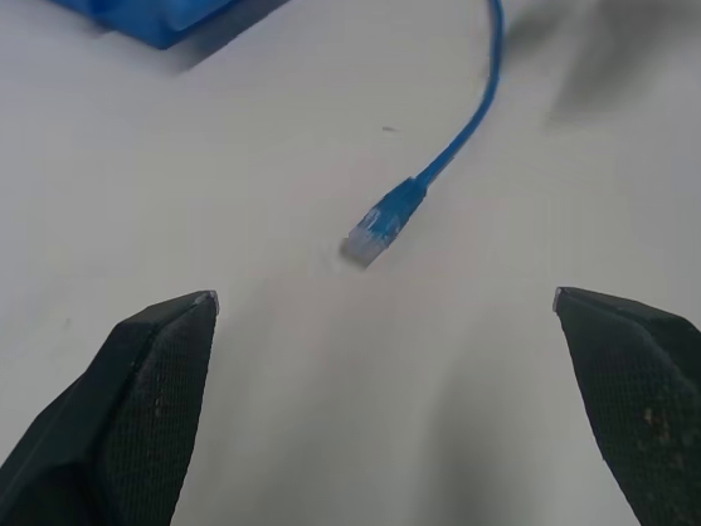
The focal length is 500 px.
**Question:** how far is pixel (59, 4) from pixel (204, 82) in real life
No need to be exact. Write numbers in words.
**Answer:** nine centimetres

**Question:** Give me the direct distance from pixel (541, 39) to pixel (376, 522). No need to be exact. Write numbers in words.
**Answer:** twenty-seven centimetres

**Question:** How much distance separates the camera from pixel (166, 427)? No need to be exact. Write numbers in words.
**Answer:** seven centimetres

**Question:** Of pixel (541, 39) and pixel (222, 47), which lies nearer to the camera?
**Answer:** pixel (222, 47)

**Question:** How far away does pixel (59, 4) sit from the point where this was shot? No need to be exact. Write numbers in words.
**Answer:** twenty-four centimetres

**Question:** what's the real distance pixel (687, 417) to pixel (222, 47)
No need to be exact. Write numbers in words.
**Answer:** twenty-four centimetres

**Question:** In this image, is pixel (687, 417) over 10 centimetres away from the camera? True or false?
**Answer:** false

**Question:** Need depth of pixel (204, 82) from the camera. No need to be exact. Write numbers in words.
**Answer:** twenty-three centimetres

